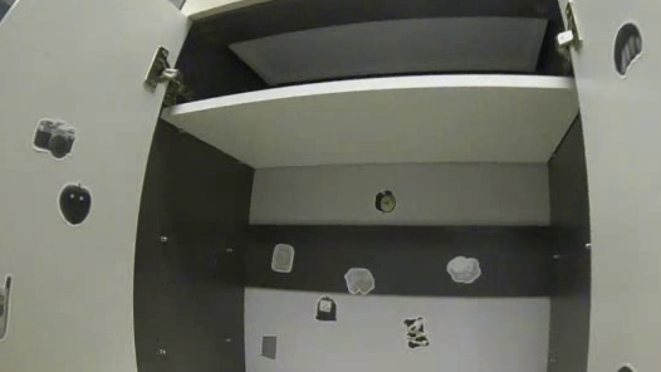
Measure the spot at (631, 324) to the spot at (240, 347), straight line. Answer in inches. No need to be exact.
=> That's roughly 24in.
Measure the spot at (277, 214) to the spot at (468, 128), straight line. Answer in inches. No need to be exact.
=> That's roughly 14in.
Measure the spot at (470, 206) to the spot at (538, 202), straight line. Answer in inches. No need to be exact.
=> That's roughly 4in.
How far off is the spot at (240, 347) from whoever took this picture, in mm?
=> The depth is 621mm.
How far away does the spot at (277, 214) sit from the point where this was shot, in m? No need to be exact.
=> 0.68m from the camera.
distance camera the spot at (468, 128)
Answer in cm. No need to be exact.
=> Estimated at 46cm.
